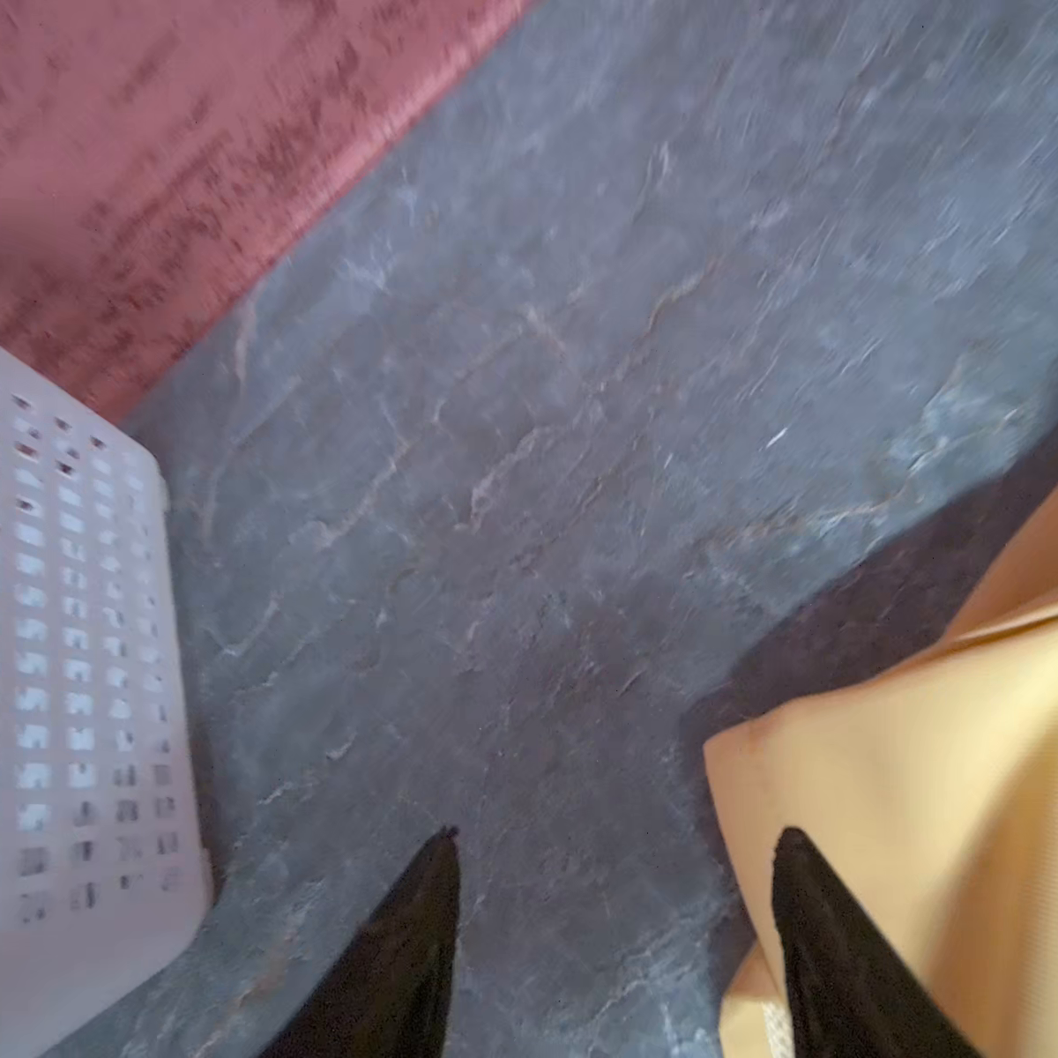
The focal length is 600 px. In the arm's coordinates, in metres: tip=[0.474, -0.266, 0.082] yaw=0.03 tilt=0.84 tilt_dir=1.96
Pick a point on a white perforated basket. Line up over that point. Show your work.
White perforated basket: at (3, 639)
Spot straight below the gripper: (712, 807)
Error right in the image ≈ -0.184 m
Error up in the image ≈ 0.042 m
Image right, in the arm's axes = (cos(yaw), sin(yaw)) = (cos(0.03), sin(0.03)) = (1.000, 0.030)
Image up, in the arm's axes = (-sin(yaw), cos(yaw)) = (-0.030, 1.000)
Move = error right · image right + error up · image up = -0.184 · (1.000, 0.030) + 0.042 · (-0.030, 1.000) = (-0.185, 0.036) m
New position = tip + move = (0.474, -0.266) + (-0.185, 0.036) = (0.289, -0.230) m
Length of the move = √((-0.185)² + 0.036²) = 0.188 m
Lined up before moving (within 0.02 m)? 0.188 ≥ 0.02, so no
